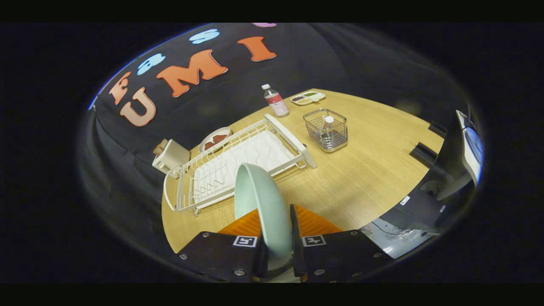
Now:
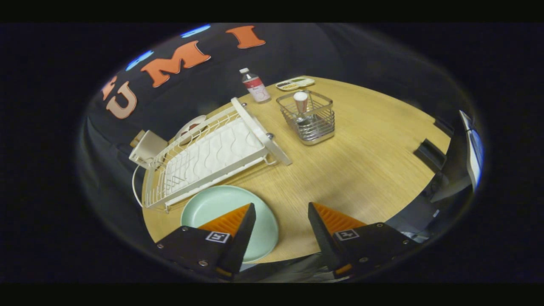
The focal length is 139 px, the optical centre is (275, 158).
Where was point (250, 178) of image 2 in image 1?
[283, 179]
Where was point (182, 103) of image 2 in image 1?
[203, 115]
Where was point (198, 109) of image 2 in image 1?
[217, 121]
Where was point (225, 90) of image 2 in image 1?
[243, 103]
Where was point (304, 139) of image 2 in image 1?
[325, 148]
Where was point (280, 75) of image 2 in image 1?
[293, 89]
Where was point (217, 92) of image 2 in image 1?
[236, 105]
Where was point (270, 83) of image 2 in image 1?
[285, 97]
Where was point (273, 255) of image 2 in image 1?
hidden
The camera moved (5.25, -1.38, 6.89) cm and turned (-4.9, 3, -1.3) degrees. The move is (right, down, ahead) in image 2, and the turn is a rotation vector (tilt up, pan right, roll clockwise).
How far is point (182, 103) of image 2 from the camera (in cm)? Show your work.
Match in image 1: (203, 115)
Lens distortion: too large to triangulate
Depth by eye ≈ 57.8 cm
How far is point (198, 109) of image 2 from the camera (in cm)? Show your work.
Match in image 1: (217, 121)
Lens distortion: too large to triangulate
Depth by eye ≈ 64.4 cm
